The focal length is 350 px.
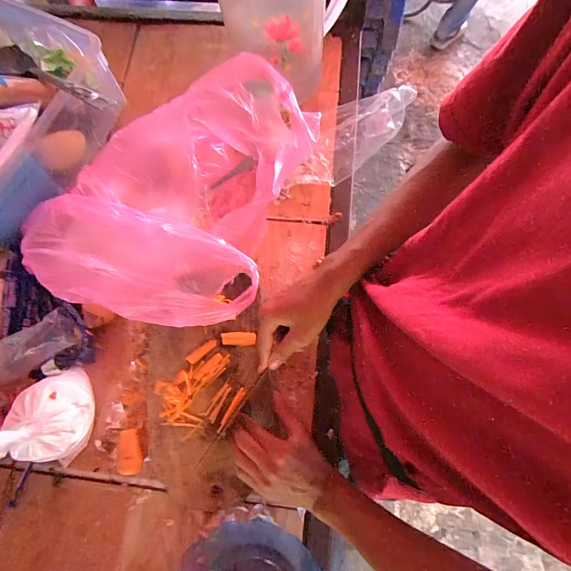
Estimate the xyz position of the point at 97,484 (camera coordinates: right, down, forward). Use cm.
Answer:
(-25.0, 26.6, 46.6)

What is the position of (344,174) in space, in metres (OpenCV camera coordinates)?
(0.094, -0.178, 0.559)

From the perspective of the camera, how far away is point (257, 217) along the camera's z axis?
1.399ft

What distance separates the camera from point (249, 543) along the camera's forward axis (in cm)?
42.6

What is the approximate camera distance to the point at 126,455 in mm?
447

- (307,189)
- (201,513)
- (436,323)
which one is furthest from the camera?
(307,189)

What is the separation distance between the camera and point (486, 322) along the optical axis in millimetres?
211

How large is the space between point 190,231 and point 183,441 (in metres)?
0.275

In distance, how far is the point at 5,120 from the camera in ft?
1.548

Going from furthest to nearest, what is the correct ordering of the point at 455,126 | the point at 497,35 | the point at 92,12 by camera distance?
1. the point at 497,35
2. the point at 92,12
3. the point at 455,126

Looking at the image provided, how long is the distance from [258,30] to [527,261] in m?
0.451

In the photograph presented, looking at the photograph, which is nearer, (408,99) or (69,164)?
(408,99)

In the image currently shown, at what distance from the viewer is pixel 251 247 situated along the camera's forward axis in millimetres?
423

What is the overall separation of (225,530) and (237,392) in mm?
162

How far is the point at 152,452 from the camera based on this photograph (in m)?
0.456

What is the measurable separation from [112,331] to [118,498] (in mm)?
225

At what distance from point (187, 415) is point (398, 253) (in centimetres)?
34.0

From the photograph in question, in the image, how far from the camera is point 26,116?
0.468m

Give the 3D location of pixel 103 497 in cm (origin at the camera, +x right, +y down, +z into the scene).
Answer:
(-24.0, 27.9, 46.1)

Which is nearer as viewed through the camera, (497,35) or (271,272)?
(271,272)

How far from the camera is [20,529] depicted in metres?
0.457

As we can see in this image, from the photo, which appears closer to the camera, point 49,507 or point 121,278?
point 121,278

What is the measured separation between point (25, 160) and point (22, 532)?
1.643 ft
